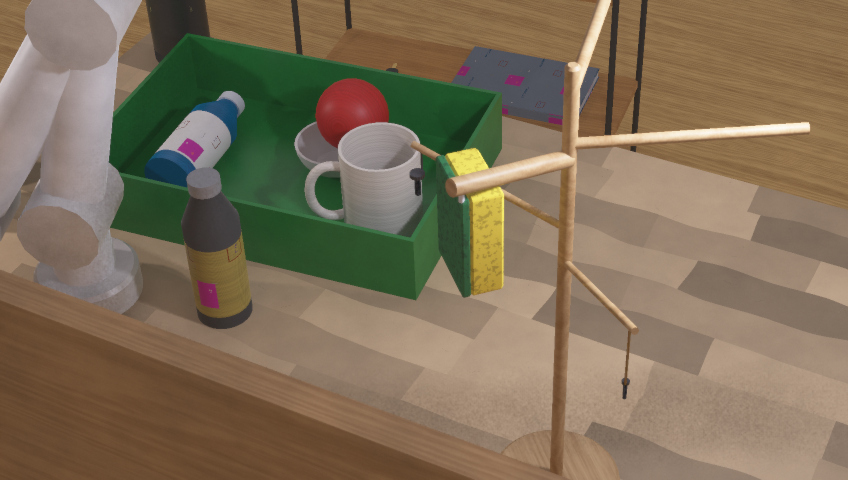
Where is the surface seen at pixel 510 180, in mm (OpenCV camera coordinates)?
(58, -40, 963)

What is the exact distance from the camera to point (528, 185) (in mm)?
1536

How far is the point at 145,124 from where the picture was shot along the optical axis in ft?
5.229

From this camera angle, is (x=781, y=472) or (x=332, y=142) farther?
(x=332, y=142)

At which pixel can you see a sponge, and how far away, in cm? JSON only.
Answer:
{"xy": [470, 227], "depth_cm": 97.0}

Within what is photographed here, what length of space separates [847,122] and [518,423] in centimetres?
207.6

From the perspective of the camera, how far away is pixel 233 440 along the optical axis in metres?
0.767

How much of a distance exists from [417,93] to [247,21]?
2033 mm

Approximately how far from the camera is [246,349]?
135.9cm

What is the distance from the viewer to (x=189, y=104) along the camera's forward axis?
65.61 inches

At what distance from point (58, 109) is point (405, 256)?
1.142ft

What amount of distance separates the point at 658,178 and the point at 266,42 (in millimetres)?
2055

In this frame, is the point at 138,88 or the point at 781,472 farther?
the point at 138,88

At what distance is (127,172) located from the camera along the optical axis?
1.571m

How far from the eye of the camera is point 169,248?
4.840ft

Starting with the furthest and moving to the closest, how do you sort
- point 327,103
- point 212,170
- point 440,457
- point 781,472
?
point 327,103, point 212,170, point 781,472, point 440,457

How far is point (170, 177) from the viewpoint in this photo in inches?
59.40

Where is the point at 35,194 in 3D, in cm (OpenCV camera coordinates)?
(-35.8, -4.2, 132.7)
